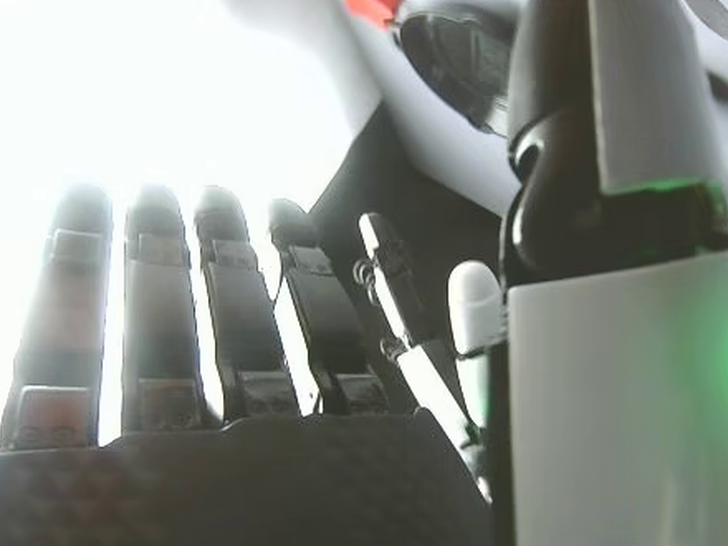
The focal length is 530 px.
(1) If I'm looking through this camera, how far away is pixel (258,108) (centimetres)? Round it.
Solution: 54 centimetres
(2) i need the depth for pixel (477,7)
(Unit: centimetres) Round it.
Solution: 42 centimetres
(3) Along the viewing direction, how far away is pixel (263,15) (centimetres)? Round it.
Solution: 50 centimetres
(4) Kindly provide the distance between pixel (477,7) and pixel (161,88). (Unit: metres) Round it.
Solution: 0.26 metres
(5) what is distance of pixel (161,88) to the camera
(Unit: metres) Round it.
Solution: 0.45 metres
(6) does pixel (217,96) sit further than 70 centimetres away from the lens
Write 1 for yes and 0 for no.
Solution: 0
